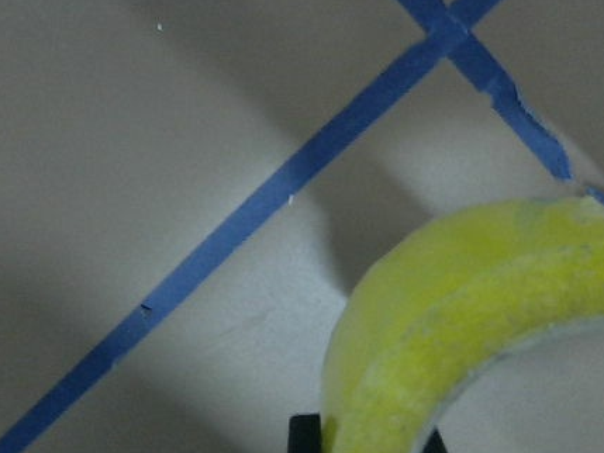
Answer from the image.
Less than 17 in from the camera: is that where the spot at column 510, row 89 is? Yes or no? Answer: yes
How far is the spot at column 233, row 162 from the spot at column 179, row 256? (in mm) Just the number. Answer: 39
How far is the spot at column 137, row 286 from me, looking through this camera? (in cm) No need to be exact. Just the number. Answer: 23
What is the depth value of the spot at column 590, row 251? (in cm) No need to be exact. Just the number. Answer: 12
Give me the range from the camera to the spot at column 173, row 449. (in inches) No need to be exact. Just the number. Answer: 10
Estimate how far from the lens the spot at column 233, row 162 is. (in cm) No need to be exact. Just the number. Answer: 21
